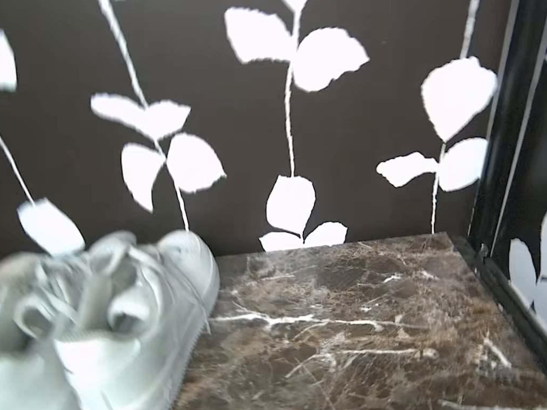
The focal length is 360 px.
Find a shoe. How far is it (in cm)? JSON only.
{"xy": [124, 350], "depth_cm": 30.8}
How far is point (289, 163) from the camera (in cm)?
52.1
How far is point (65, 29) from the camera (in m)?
0.413
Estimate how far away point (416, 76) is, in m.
0.468
